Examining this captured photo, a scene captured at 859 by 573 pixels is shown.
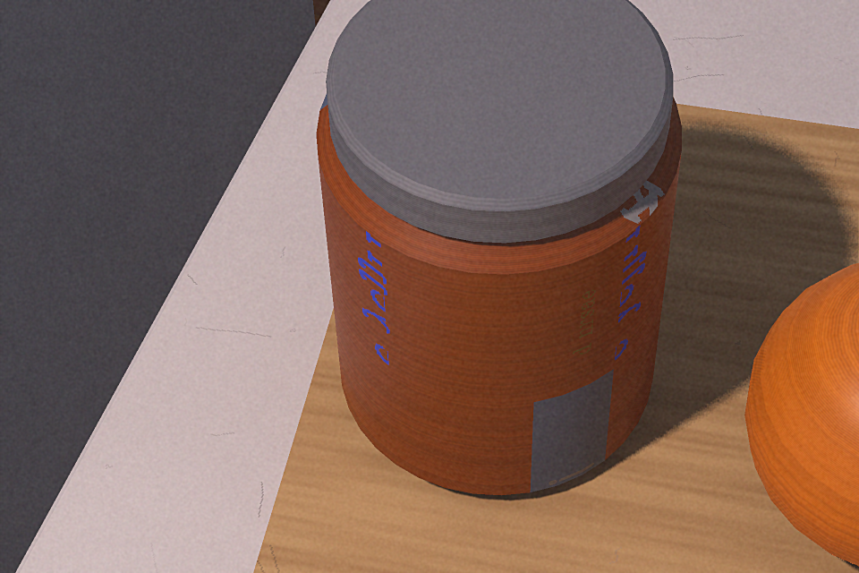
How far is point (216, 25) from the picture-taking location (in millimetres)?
1003

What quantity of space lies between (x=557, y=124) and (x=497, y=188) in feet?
0.08

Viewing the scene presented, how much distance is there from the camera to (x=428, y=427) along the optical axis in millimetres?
483

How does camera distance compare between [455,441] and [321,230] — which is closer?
[455,441]

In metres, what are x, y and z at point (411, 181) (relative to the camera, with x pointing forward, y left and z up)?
(0.416, 0.004, 0.023)

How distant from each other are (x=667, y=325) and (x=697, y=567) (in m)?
0.08

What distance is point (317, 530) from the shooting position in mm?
503

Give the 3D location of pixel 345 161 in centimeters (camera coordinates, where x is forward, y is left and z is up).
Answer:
(43.2, 1.9, 2.9)

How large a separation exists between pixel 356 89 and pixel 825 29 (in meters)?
0.23

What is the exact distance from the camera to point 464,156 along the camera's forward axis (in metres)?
0.42

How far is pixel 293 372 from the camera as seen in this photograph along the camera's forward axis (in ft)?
1.75

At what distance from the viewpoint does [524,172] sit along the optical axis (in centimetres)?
41.7

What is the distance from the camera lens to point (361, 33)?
444 millimetres

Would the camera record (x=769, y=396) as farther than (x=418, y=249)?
Yes

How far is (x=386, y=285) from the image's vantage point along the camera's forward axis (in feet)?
1.46

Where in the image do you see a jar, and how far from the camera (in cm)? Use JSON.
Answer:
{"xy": [498, 231], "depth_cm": 41.8}

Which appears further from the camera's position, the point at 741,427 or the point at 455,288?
the point at 741,427

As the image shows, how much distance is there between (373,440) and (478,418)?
0.05 metres
